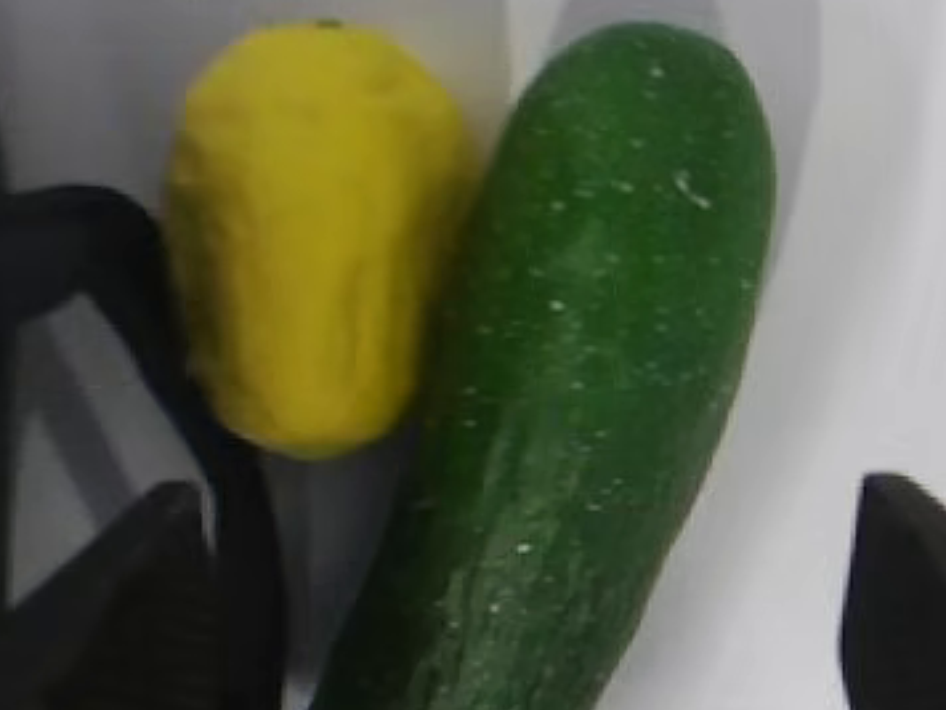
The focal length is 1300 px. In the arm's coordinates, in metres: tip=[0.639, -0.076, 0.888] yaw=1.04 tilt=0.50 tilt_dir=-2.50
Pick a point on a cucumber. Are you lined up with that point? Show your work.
Cucumber: pixel (599, 304)
Where the gripper would land: (746, 360)
Error right in the picture ≈ -0.016 m
Error up in the picture ≈ 0.010 m
Picture right, in the arm's axes = (cos(yaw), sin(yaw)) = (cos(1.04), sin(1.04)) = (0.506, 0.862)
Picture up, in the arm's axes = (-sin(yaw), cos(yaw)) = (-0.862, 0.506)
Move = error right * picture right + error up * picture up = -0.016 * (0.506, 0.862) + 0.010 * (-0.862, 0.506) = (-0.017, -0.009) m
New position = tip + move = (0.639, -0.076) + (-0.017, -0.009) = (0.622, -0.085) m
Distance to move = sqrt((-0.017)^2 + (-0.009)^2) = 0.019 m
Lined up (within 0.02 m)? 0.019 < 0.02, so yes
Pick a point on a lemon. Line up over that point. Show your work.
Lemon: pixel (322, 176)
Where the gripper would land: (746, 360)
Error right in the picture ≈ -0.062 m
Error up in the picture ≈ 0.024 m
Picture right, in the arm's axes = (cos(yaw), sin(yaw)) = (cos(1.04), sin(1.04)) = (0.506, 0.862)
Picture up, in the arm's axes = (-sin(yaw), cos(yaw)) = (-0.862, 0.506)
Move = error right * picture right + error up * picture up = -0.062 * (0.506, 0.862) + 0.024 * (-0.862, 0.506) = (-0.052, -0.041) m
New position = tip + move = (0.639, -0.076) + (-0.052, -0.041) = (0.587, -0.117) m
Distance to move = sqrt((-0.052)^2 + (-0.041)^2) = 0.066 m
Already lined up (within 0.02 m)? 0.066 >= 0.02, so no
